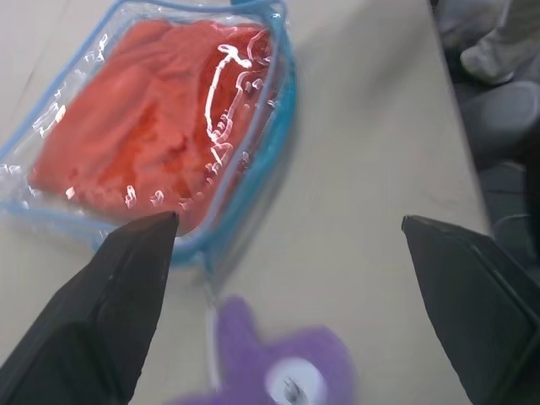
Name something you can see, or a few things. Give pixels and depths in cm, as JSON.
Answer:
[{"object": "toy", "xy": [279, 375], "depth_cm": 19.6}, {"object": "cloth", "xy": [170, 126], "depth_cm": 25.8}]

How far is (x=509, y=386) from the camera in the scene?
0.199ft

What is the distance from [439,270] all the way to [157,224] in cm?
7.2

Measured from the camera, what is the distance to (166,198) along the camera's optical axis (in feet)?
0.766

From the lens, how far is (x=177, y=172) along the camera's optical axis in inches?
9.45

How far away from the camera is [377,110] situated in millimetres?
289

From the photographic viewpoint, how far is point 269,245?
0.243m

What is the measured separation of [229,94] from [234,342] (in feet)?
0.597

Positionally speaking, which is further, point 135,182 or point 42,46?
point 42,46

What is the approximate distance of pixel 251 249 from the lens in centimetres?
24.2

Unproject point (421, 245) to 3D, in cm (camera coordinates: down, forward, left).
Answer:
(1.1, 9.0, -4.1)

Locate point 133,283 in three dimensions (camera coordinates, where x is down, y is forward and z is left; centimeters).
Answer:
(1.7, 6.9, 2.8)

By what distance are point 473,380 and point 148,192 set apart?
0.218 metres

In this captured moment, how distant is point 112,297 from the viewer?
6.1 cm

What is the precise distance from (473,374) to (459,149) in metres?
0.238

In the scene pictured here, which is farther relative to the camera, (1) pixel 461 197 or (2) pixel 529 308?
(1) pixel 461 197

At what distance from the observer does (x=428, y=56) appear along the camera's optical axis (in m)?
0.316

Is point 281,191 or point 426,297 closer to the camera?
point 426,297
